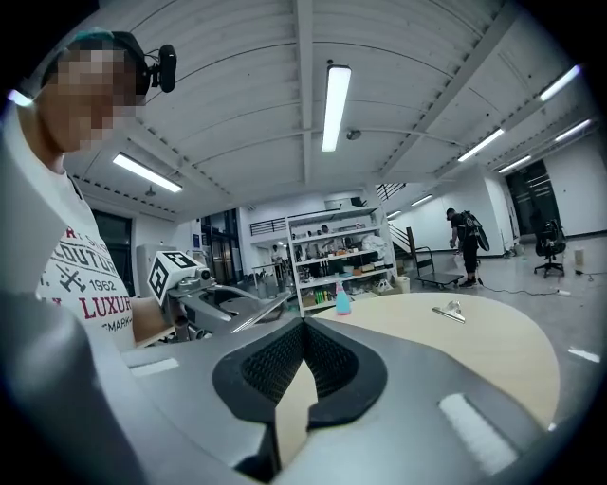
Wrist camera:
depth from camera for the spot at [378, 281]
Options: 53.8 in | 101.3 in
101.3 in
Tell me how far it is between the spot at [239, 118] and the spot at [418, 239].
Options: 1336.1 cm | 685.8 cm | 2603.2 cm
685.8 cm
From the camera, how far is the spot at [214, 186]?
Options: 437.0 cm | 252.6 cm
252.6 cm
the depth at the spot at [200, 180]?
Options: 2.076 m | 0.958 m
2.076 m
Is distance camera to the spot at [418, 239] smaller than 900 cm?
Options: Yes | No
Yes
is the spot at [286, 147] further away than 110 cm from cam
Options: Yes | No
Yes
